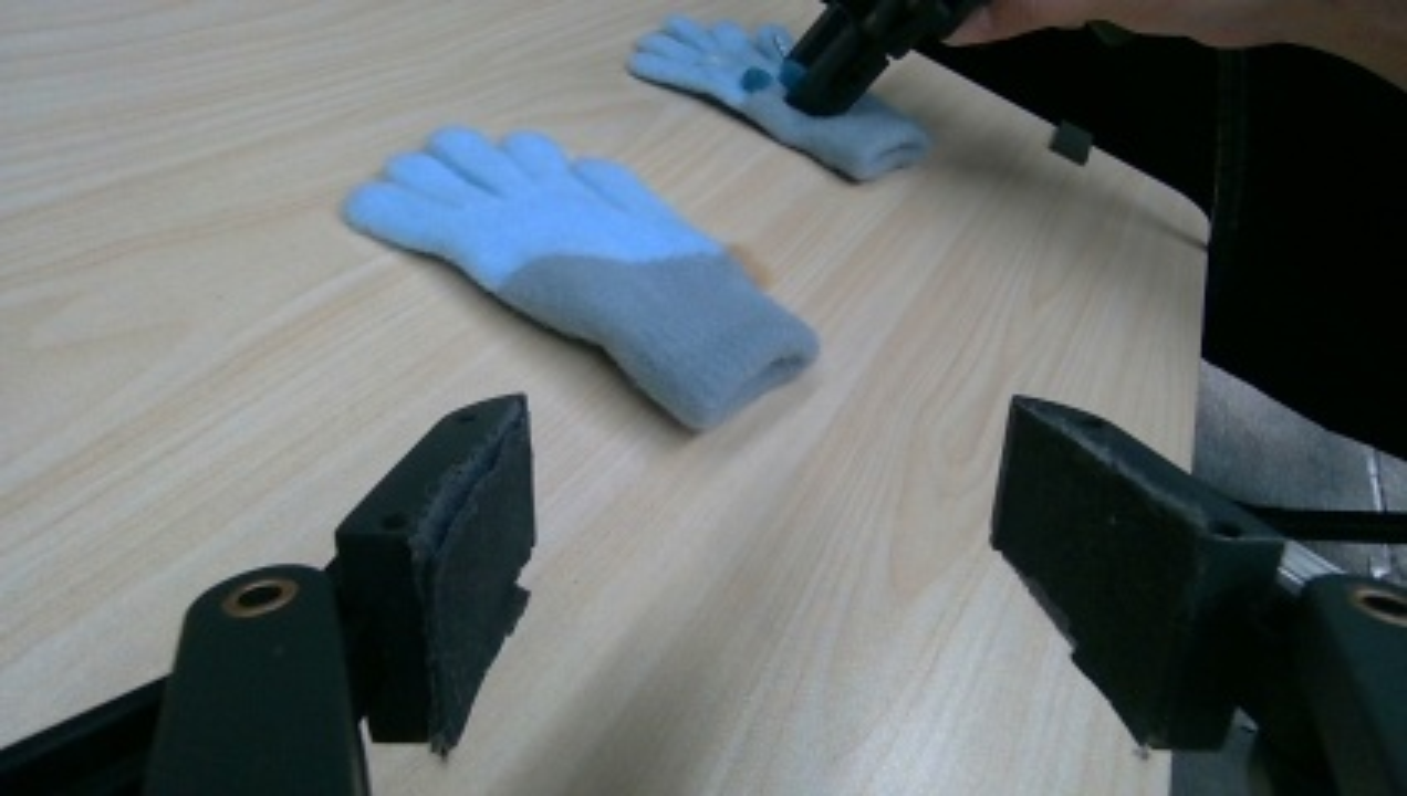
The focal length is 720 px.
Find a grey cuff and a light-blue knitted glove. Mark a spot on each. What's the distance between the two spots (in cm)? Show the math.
Grey cuff: pixel (701, 339), depth: about 17.7 cm
Light-blue knitted glove: pixel (549, 223), depth: about 20.5 cm
Offset in the image plane: about 5.6 cm
Depth offset = 20.5 - 17.7 = 2.8 cm
Distance = sqrt(offset in the image plane^2 + depth offset^2) = sqrt(5.6^2 + 2.8^2) = 6.3 cm
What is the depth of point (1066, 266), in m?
0.30
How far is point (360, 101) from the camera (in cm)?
23.8
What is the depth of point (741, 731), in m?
0.14
